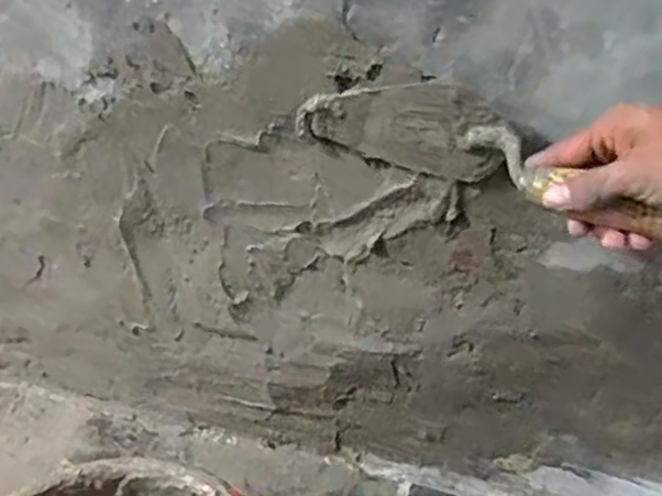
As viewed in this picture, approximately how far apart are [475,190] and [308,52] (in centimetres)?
17.3

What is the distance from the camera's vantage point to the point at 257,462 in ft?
2.88

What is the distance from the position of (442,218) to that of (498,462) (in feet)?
1.09

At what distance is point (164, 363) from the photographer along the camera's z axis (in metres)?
0.86

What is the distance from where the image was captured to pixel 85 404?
0.97m

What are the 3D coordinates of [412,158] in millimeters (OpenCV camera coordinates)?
(67, -72, 593)

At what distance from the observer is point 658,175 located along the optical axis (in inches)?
17.17

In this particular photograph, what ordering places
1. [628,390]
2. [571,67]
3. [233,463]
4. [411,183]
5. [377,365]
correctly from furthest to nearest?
[233,463] > [377,365] > [628,390] > [411,183] > [571,67]

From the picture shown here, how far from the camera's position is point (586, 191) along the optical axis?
0.46 metres

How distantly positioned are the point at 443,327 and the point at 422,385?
88 mm

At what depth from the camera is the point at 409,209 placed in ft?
2.06

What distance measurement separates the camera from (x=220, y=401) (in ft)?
2.87

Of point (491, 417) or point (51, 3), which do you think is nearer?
point (51, 3)

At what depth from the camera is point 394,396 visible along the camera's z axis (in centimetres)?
78.1

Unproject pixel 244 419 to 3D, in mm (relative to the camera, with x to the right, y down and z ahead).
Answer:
(-105, 210, 887)

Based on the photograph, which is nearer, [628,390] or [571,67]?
[571,67]

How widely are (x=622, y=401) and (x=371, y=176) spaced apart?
0.33m

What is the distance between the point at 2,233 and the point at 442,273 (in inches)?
20.07

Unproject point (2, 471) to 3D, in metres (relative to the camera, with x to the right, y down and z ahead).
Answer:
(-0.406, 0.277, 0.900)

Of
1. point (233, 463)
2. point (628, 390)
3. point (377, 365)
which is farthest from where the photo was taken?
point (233, 463)

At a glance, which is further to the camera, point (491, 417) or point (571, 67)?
point (491, 417)

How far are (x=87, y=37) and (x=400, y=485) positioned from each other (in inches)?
23.06

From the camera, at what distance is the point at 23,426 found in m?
0.95
